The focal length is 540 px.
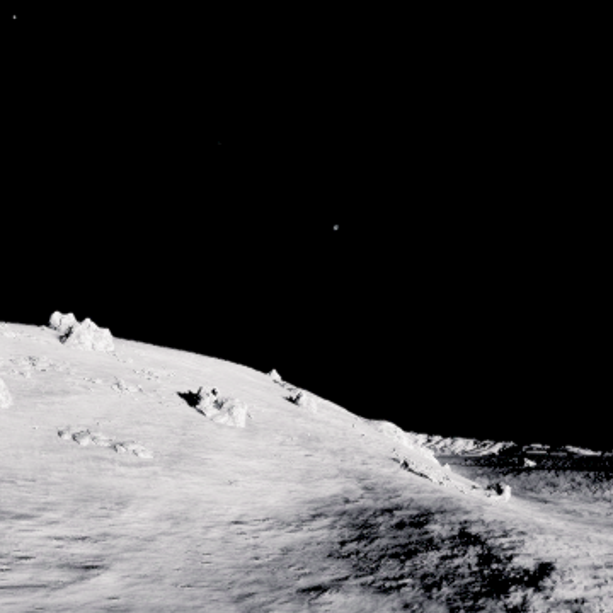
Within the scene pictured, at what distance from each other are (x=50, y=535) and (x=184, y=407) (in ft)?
111

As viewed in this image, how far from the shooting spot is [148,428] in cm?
4348

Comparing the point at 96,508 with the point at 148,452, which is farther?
the point at 148,452

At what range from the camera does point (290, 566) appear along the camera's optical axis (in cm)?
2195

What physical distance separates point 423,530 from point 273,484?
39.7 ft

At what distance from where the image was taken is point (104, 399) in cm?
4784

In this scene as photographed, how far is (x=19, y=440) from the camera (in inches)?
1263

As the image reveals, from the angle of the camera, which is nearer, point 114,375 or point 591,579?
point 591,579

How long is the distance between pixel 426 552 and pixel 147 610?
14793mm

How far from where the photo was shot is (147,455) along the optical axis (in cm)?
3591

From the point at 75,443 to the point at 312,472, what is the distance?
761 inches

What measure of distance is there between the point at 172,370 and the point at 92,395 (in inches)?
840

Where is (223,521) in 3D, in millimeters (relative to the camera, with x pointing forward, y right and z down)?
(27823, -4517, 11679)

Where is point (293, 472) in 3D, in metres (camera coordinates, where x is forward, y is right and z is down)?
(43.03, -1.28, 13.63)

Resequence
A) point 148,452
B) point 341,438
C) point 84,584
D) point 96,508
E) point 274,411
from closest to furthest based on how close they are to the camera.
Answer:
point 84,584
point 96,508
point 148,452
point 341,438
point 274,411

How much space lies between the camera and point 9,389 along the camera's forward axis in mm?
42365

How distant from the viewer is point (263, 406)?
7032 centimetres

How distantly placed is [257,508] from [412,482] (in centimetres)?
1868

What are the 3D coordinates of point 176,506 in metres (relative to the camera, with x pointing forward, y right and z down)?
(28.54, -7.31, 11.26)

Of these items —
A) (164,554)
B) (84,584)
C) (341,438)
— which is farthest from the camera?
(341,438)

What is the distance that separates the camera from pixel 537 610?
18.7 m

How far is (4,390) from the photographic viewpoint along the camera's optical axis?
37.9 meters

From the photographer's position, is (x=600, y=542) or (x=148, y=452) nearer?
(x=600, y=542)
